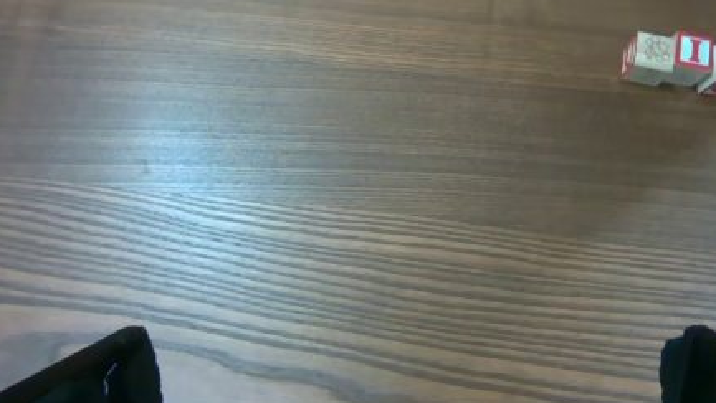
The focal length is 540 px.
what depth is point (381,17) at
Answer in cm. 44.1 cm
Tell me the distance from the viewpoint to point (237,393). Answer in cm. 39.2 cm
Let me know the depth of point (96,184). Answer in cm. 43.3 cm
